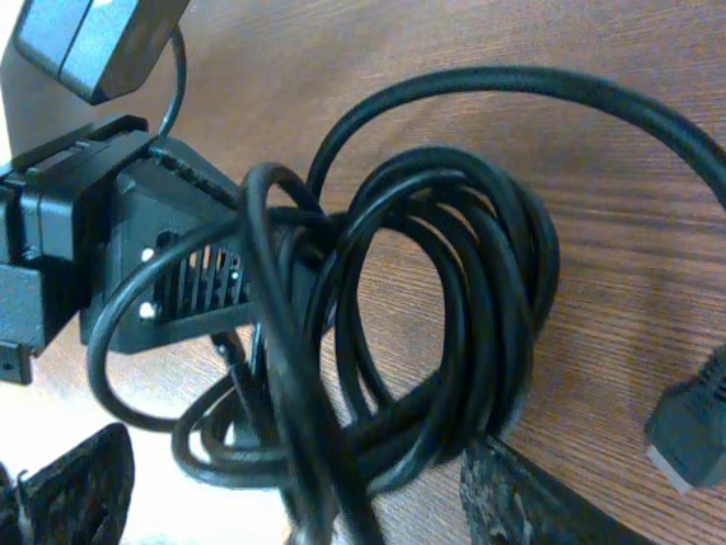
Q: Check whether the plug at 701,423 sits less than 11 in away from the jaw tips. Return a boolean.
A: true
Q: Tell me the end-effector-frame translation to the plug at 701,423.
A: 4.7 in to the right, 1.2 in down, 1.7 in forward
